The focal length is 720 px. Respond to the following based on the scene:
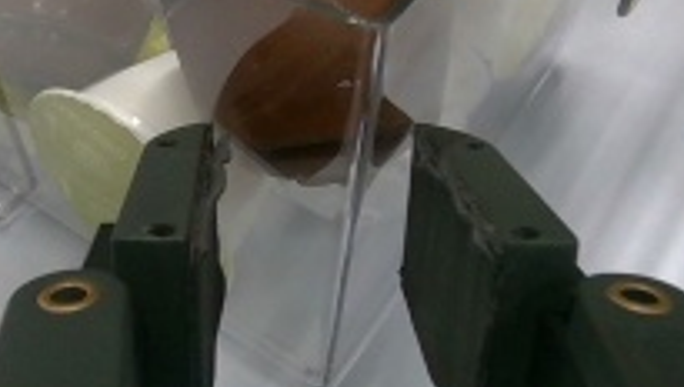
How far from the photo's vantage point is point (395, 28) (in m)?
0.077

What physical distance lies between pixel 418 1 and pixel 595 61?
17.4 centimetres

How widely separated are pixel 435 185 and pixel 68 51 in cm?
6.5

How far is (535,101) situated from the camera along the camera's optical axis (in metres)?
0.223

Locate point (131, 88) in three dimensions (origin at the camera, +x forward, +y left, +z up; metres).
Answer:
(0.105, 0.031, 0.016)

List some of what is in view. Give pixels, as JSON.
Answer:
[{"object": "clear box", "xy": [345, 131]}]

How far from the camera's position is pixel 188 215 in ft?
0.257

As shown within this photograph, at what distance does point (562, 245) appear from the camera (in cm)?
7.8

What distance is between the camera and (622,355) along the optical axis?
0.066 m

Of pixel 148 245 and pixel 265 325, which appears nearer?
pixel 148 245

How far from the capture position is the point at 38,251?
0.175 metres

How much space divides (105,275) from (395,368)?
0.340ft

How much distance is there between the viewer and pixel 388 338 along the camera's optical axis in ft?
0.554

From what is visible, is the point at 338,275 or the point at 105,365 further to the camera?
the point at 338,275

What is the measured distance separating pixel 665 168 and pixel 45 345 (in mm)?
188

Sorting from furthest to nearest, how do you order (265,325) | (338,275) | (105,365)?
(265,325)
(338,275)
(105,365)

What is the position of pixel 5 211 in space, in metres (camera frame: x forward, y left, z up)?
(0.180, 0.088, -0.005)

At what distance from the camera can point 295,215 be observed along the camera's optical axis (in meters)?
0.108
